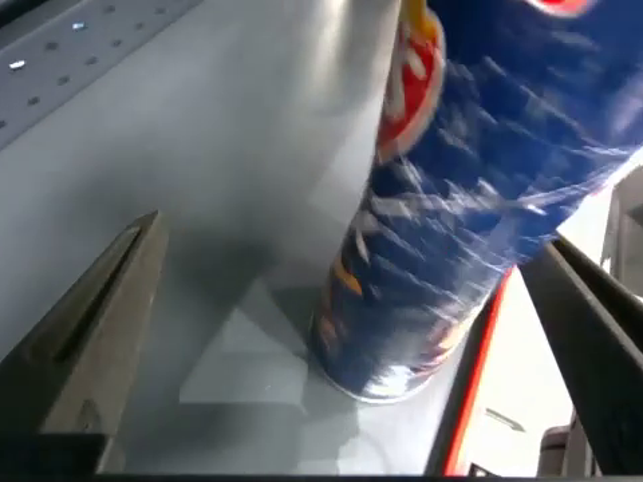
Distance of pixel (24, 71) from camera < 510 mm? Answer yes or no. Yes.
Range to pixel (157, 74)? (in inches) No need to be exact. 13 in.
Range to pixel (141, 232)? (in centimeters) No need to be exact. 11 cm.
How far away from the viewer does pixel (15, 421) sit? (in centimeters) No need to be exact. 6 cm.
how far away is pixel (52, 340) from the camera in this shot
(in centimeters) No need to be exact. 8 cm.
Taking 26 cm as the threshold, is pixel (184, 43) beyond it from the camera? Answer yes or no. Yes.
